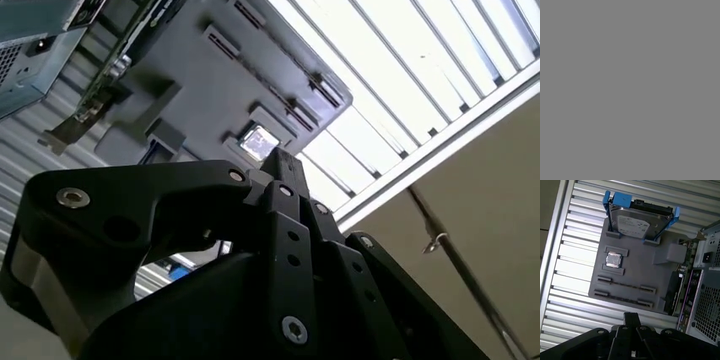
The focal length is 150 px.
3D distance between the ram seen at (682, 270) and the surface at (606, 194) ... 208 mm
the hard drive seen at (639, 222) / the surface at (618, 315) distance ... 233 mm
measured distance the square processor chip seen at (613, 259) to the gray holder seen at (661, 278) ... 127 mm
